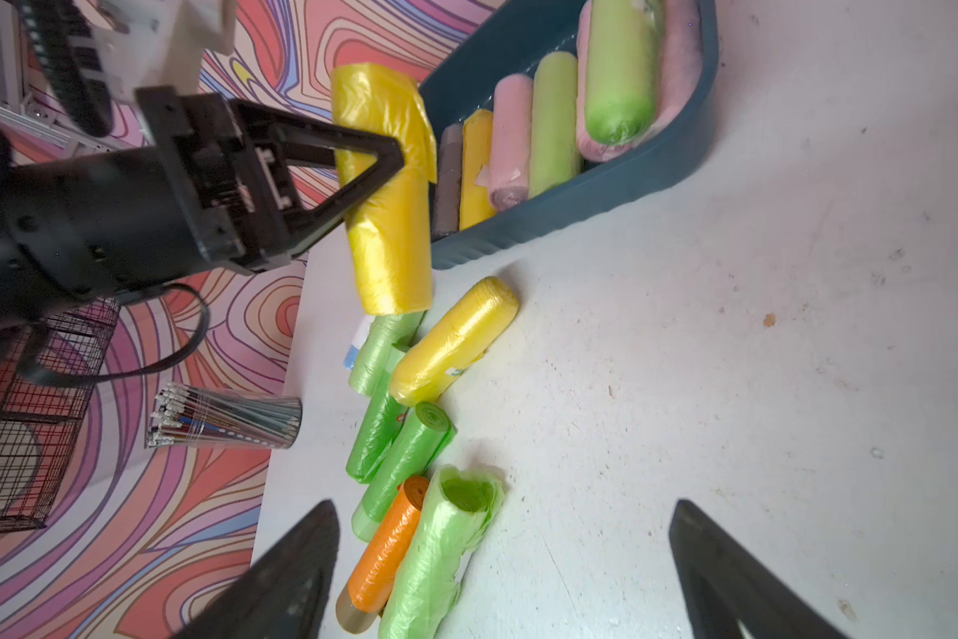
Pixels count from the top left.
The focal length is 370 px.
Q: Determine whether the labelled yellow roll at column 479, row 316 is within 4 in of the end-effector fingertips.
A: no
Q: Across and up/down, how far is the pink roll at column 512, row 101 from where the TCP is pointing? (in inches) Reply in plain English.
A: About 0.2 in to the right and 4.0 in up.
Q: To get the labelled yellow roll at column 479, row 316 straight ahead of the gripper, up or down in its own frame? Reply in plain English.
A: In the gripper frame, pointing straight at the labelled yellow roll at column 479, row 316 requires the gripper to move down.
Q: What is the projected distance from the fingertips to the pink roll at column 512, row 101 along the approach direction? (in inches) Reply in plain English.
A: Roughly 14.1 in ahead of the tips.
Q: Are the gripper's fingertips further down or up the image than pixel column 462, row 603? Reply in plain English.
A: The gripper's fingertips are further up in the image.
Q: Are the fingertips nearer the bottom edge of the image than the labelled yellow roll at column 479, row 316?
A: Yes.
